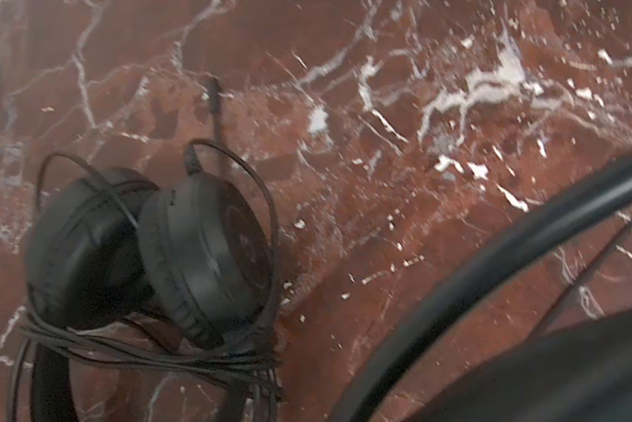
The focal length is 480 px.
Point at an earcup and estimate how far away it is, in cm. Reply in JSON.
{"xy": [84, 265], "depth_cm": 27.7}
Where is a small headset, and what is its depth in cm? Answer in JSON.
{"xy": [202, 274], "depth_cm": 25.1}
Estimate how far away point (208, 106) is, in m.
0.393
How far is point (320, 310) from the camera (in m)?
0.329
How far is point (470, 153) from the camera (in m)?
0.329
